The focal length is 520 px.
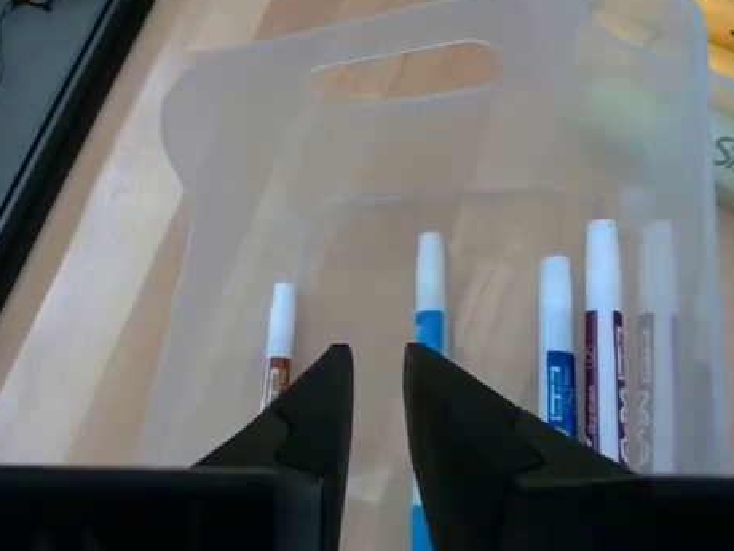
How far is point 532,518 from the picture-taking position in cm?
5.3

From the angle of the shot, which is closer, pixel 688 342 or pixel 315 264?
pixel 688 342

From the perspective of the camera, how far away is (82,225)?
283 millimetres

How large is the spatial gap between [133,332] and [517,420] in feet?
0.703

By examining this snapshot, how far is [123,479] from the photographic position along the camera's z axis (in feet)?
0.111

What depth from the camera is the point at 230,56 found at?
0.508 feet

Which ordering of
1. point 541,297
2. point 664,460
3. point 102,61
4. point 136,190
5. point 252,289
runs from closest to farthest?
point 664,460, point 541,297, point 252,289, point 136,190, point 102,61

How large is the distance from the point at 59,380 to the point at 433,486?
232 millimetres

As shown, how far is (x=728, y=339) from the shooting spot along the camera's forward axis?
0.156m

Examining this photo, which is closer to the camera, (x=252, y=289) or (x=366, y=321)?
(x=366, y=321)

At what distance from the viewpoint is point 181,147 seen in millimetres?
167

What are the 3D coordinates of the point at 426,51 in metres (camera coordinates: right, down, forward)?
(0.026, -0.100, 0.233)

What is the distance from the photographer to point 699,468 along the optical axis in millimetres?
144

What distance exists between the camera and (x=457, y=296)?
189 millimetres

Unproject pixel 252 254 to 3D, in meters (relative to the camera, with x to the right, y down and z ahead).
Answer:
(-0.052, -0.009, 0.230)

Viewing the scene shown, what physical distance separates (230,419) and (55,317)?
0.133 meters

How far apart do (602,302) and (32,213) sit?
1.002 ft

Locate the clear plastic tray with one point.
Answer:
[452, 197]
